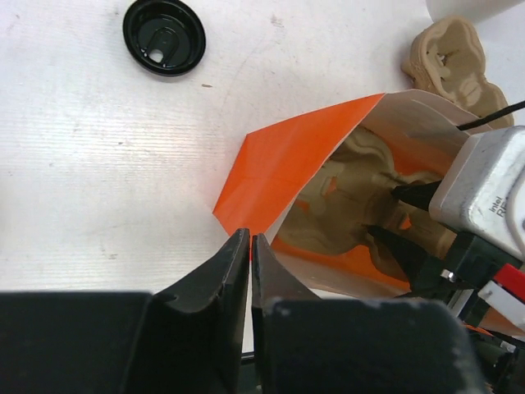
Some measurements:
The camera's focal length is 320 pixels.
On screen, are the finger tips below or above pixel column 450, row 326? above
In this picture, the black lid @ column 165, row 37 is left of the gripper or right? left
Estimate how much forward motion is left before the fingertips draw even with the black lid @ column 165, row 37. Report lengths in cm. 29.8 cm
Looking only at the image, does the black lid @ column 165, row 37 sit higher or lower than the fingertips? higher
